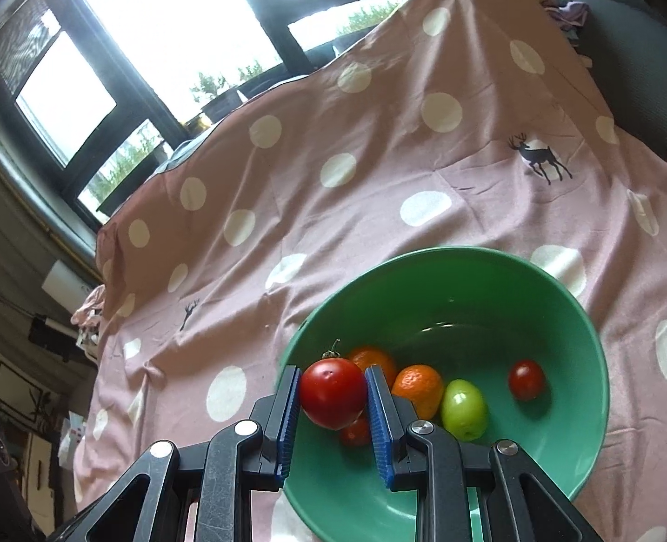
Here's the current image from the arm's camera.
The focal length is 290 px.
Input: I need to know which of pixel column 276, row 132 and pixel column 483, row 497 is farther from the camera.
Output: pixel column 276, row 132
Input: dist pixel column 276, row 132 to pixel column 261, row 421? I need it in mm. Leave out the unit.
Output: 528
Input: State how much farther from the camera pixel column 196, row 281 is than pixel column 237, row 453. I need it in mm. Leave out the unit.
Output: 425
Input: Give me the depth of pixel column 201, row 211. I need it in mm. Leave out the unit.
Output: 549
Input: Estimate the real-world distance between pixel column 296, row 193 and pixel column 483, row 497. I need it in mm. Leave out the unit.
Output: 469
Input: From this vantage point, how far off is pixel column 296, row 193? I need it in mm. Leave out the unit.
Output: 468
